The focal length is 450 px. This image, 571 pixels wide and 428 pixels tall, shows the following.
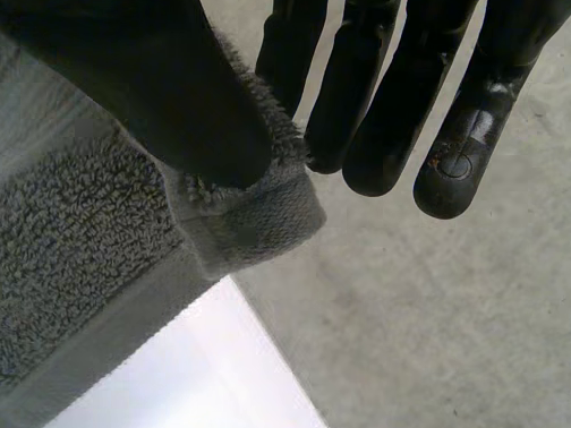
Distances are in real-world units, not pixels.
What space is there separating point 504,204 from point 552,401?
0.312 metres

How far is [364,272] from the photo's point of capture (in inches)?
29.17

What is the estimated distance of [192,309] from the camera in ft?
2.229

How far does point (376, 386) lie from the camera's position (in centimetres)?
75.5

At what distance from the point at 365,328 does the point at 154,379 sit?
1.186ft

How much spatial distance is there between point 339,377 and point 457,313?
0.233 m

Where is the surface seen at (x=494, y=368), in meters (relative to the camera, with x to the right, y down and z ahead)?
(0.328, 0.243, 0.686)

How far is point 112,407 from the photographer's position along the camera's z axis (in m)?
0.468

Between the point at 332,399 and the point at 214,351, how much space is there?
25.7 cm

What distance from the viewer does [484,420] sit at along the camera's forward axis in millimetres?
701

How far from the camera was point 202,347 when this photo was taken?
0.640 m

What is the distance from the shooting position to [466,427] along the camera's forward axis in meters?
0.712

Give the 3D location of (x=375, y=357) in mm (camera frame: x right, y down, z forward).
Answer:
(152, 241, 750)

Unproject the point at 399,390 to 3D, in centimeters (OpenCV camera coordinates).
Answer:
(19.1, 29.5, 74.2)

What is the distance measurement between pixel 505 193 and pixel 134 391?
567 millimetres

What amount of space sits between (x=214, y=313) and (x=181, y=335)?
99 mm

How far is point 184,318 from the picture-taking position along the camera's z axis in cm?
65.2

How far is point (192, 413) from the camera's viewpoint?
550mm
